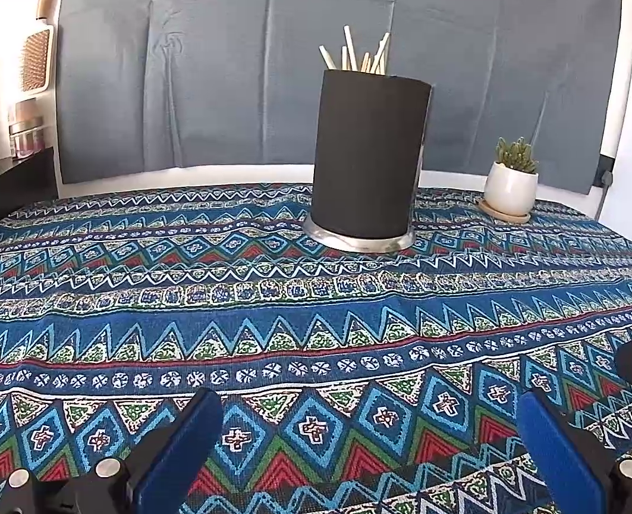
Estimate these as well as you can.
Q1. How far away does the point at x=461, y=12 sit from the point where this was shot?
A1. Roughly 52.2 cm

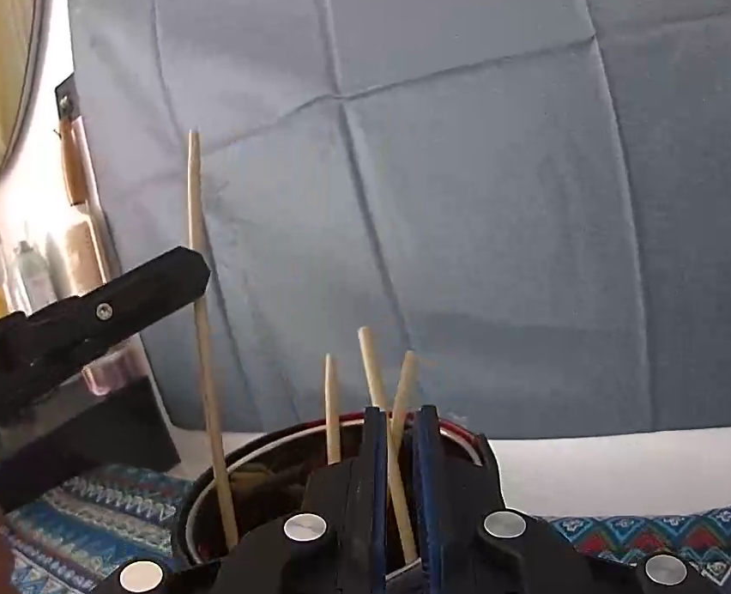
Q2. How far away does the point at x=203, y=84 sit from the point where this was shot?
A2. Roughly 47.8 cm

